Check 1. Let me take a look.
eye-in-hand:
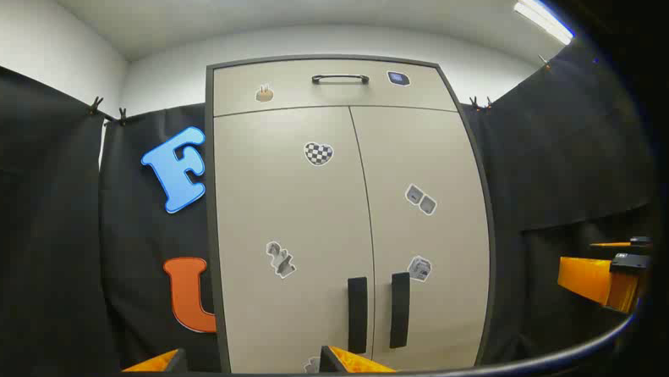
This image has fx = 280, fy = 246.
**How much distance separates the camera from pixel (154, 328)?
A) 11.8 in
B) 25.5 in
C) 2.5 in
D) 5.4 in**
B) 25.5 in

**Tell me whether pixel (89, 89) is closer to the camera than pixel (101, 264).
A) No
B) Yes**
A) No

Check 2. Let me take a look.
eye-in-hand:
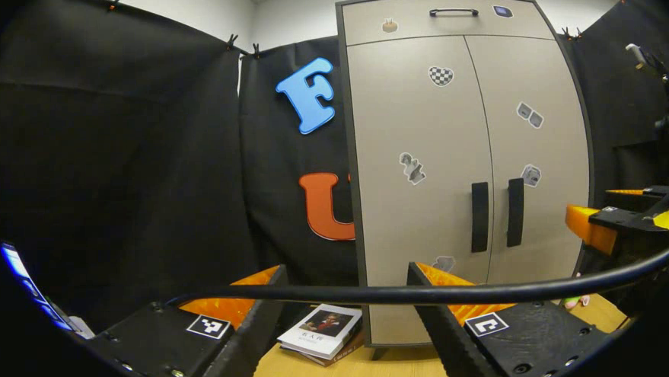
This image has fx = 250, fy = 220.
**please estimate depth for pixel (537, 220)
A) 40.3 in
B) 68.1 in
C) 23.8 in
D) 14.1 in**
D) 14.1 in

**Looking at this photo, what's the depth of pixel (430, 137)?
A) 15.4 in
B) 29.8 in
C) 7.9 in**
A) 15.4 in

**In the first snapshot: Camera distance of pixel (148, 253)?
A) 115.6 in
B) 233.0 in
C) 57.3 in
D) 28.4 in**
D) 28.4 in

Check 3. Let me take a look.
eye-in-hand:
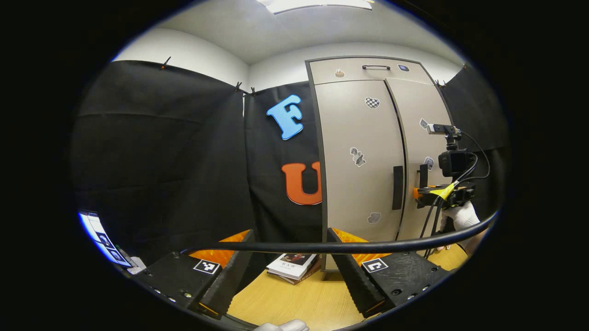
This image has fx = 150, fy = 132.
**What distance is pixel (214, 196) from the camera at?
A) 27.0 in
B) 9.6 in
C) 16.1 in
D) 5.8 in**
A) 27.0 in

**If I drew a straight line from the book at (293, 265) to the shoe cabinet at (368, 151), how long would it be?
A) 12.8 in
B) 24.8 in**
B) 24.8 in

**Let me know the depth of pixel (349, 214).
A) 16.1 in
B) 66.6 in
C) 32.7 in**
A) 16.1 in

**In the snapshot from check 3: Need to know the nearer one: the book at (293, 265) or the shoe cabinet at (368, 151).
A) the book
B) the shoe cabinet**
B) the shoe cabinet

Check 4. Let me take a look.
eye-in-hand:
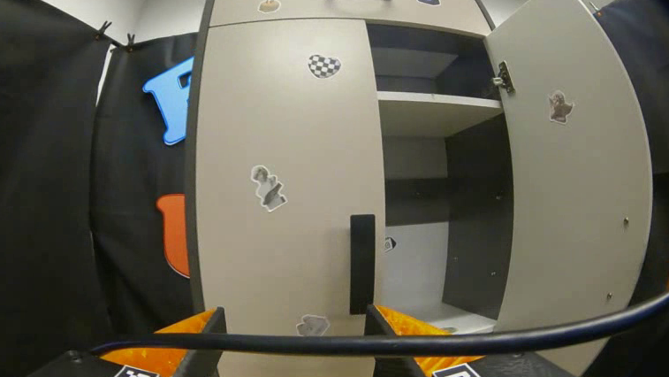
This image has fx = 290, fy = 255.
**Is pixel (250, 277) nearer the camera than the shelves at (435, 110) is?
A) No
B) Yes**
B) Yes

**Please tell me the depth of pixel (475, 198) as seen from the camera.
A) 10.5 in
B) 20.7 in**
B) 20.7 in

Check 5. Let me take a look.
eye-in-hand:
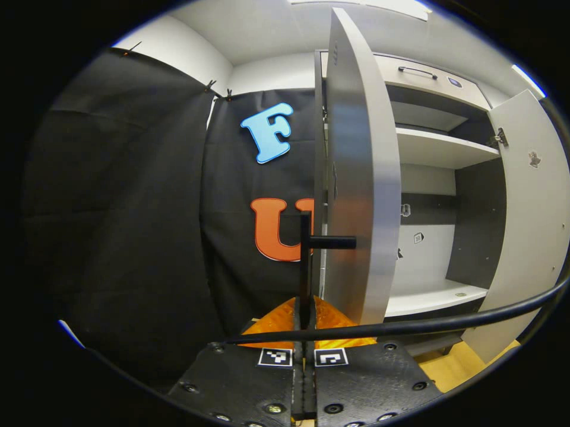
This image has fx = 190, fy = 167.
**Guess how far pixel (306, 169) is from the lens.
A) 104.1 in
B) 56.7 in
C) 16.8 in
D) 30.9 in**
D) 30.9 in

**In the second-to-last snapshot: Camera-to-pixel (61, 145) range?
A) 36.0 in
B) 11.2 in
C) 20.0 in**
C) 20.0 in

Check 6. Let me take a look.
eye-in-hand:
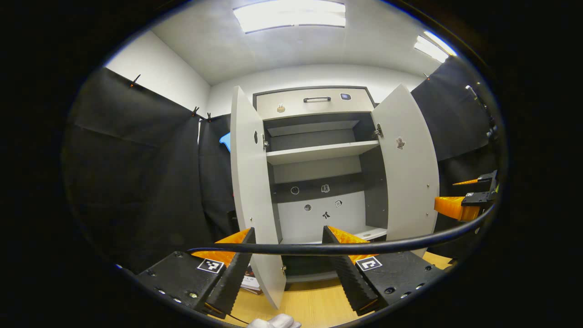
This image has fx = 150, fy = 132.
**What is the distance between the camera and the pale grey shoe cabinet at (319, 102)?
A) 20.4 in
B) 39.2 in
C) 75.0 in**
A) 20.4 in

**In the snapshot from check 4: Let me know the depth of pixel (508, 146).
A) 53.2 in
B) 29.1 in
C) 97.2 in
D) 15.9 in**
D) 15.9 in

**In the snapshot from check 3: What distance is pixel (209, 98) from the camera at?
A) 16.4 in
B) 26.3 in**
B) 26.3 in

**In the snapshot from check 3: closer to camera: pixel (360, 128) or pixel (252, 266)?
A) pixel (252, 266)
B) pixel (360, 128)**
B) pixel (360, 128)

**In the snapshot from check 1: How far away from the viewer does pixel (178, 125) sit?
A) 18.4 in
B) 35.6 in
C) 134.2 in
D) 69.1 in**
B) 35.6 in

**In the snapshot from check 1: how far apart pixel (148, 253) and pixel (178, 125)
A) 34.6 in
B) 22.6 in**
B) 22.6 in

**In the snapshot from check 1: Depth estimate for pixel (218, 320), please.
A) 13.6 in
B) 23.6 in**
A) 13.6 in

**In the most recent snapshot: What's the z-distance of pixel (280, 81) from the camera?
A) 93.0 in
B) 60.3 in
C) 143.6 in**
B) 60.3 in

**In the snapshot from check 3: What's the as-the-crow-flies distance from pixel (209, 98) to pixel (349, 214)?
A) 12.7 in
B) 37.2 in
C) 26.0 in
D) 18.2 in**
B) 37.2 in

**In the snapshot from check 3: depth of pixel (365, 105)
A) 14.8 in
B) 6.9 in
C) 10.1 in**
A) 14.8 in

